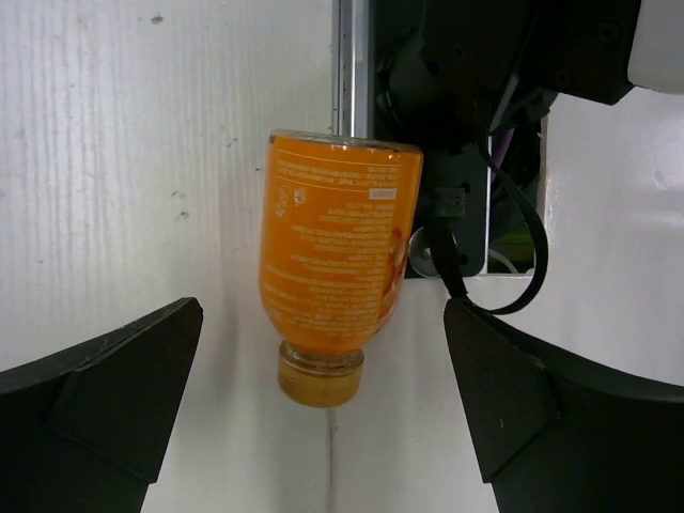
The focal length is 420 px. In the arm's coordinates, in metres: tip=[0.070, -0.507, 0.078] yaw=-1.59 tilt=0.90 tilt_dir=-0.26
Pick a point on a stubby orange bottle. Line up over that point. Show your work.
Stubby orange bottle: at (340, 195)
Where the gripper would land: (323, 305)
Gap right in the image ≈ 0.003 m
Gap up in the image ≈ 0.040 m
Image right, in the arm's axes = (cos(yaw), sin(yaw)) = (cos(-1.59), sin(-1.59)) = (-0.019, -1.000)
Image up, in the arm's axes = (-sin(yaw), cos(yaw)) = (1.000, -0.019)
Move = gap right · image right + gap up · image up = 0.003 · (-0.019, -1.000) + 0.040 · (1.000, -0.019) = (0.040, -0.004) m
Target = tip + move = (0.070, -0.507) + (0.040, -0.004) = (0.110, -0.511) m
Length of the move = √(0.040² + (-0.004)²) = 0.040 m
Lined up before moving (within 0.02 m)? 0.040 ≥ 0.02, so no
